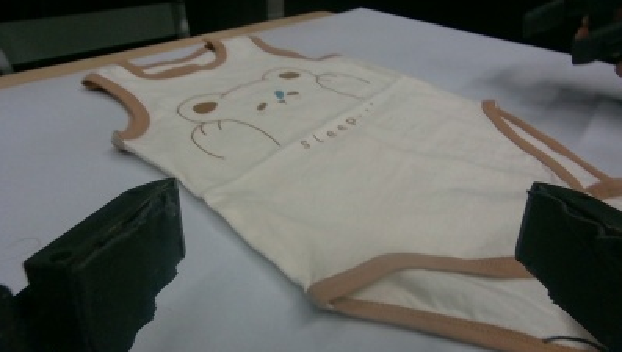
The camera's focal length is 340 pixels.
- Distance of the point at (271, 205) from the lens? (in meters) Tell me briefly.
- The point at (271, 205) has a depth from the camera of 0.209 meters.
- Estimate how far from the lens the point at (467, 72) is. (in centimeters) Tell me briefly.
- In this image, the depth of the point at (467, 72) is roughly 41.1 centimeters.
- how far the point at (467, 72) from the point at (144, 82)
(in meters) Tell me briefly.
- As the crow flies, the point at (467, 72) to the point at (144, 82) is 0.367 meters.
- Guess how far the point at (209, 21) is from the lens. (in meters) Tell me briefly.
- The distance between the lens and the point at (209, 21) is 2.197 meters.
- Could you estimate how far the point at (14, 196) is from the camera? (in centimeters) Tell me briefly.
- The point at (14, 196) lies at roughly 21.1 centimeters from the camera.
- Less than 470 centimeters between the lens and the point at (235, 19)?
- Yes
